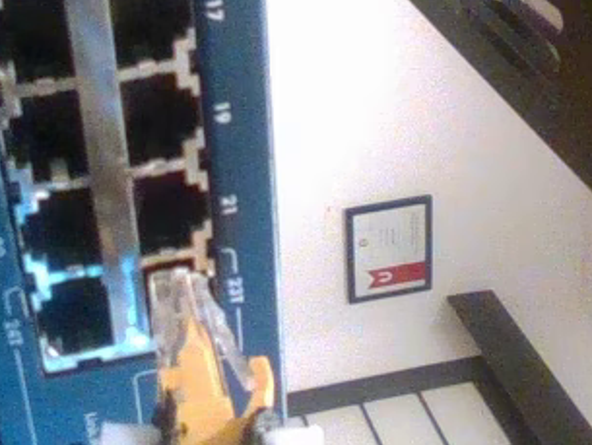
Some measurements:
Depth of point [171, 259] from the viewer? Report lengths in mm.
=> about 158 mm
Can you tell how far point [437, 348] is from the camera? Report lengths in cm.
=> about 470.8 cm
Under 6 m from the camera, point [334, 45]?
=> yes
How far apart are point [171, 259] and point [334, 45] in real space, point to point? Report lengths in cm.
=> about 351.7 cm
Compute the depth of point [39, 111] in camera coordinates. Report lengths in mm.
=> about 142 mm
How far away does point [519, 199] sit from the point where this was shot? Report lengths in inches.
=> about 170.5 in
